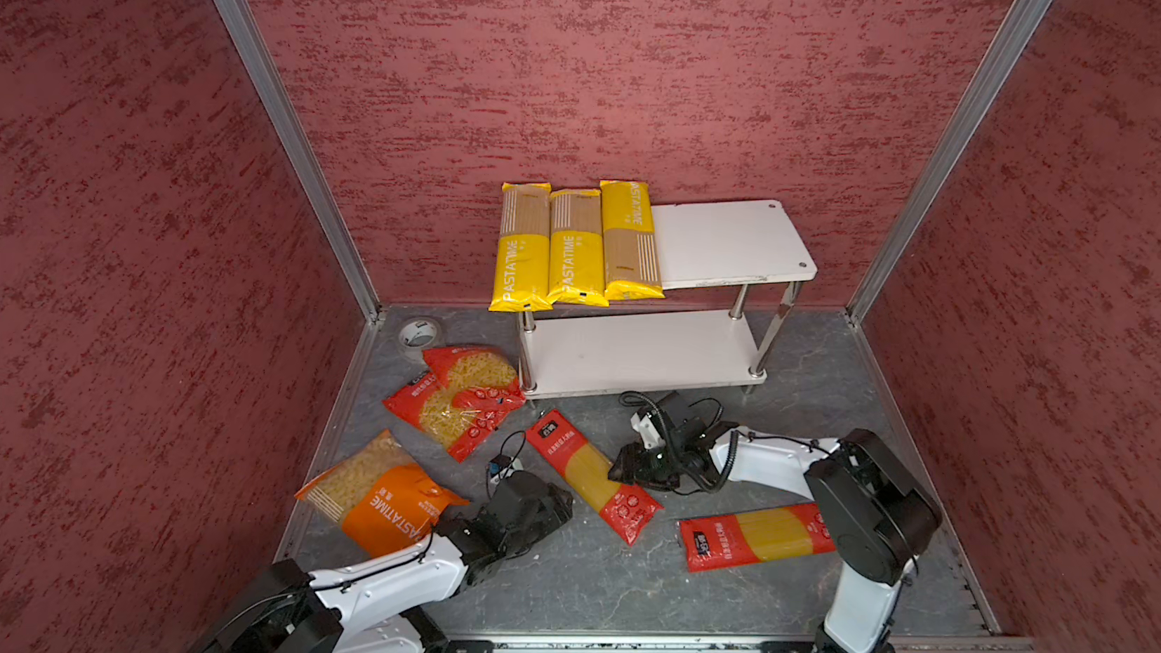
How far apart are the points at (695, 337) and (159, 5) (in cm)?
99.8
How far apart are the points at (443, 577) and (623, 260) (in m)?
0.504
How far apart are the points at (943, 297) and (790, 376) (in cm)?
31.8
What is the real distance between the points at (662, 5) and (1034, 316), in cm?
73.6
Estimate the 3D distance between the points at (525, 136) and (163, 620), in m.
0.905
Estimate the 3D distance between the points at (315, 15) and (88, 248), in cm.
48.2
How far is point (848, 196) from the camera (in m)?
1.035
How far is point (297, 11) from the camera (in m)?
0.783
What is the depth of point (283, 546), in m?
0.918
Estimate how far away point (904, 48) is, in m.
0.823
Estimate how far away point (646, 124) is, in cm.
90.7
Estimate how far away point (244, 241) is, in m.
0.820
